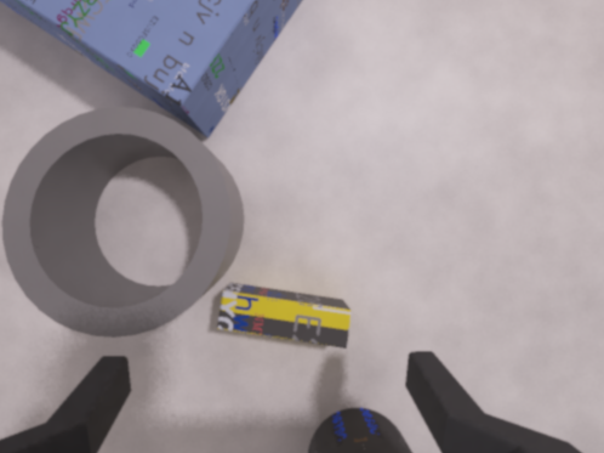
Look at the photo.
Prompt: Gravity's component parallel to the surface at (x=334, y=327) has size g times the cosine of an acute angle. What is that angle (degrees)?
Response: ~90°.

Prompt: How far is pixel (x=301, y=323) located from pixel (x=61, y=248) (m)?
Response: ~0.12 metres.

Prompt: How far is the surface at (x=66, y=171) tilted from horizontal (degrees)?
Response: ~90°.

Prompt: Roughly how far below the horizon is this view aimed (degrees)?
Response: ~87°.

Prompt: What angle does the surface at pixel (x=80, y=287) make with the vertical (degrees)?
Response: ~0°.

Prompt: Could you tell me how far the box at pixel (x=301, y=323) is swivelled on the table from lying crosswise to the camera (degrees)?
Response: ~8°.

